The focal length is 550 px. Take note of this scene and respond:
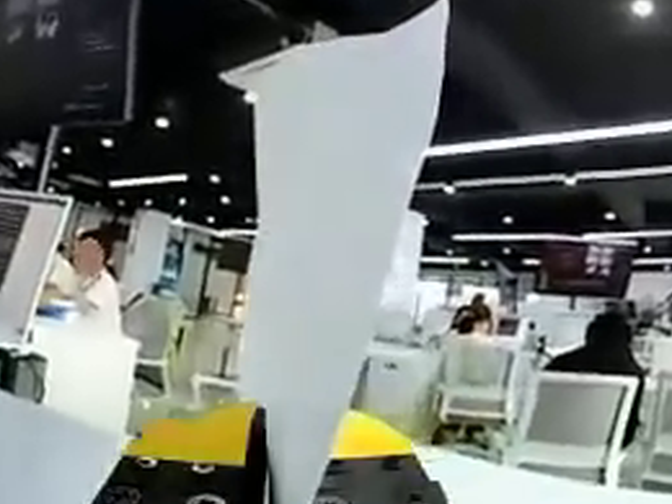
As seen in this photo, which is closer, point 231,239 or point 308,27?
point 308,27

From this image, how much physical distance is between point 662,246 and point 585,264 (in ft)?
12.550

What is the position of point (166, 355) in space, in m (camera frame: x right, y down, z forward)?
(-0.892, 0.580, 2.809)

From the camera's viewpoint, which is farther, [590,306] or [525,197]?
[525,197]

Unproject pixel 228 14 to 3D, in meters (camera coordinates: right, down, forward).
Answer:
(-0.702, -1.582, 3.331)

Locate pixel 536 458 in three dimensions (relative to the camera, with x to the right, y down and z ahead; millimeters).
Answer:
(724, 759, 1766)

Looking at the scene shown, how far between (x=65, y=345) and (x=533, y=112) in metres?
3.797

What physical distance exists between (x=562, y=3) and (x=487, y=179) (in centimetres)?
283.1

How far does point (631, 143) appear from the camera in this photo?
179.25 inches

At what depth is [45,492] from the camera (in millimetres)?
299

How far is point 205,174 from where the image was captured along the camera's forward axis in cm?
524.8

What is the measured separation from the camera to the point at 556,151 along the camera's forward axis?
16.278ft

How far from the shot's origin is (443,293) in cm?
595.3

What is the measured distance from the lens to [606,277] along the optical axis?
2.888 meters

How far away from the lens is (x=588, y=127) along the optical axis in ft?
13.263

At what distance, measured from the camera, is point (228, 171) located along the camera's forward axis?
17.035 ft

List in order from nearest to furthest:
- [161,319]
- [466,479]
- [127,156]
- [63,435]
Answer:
1. [63,435]
2. [466,479]
3. [161,319]
4. [127,156]

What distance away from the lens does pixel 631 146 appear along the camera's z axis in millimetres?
4588

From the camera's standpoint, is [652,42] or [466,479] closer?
[466,479]

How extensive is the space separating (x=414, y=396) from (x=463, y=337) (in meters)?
0.527

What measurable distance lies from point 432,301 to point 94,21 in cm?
549.9

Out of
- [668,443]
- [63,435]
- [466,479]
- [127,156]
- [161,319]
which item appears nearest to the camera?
[63,435]

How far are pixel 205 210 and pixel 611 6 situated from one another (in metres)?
4.168
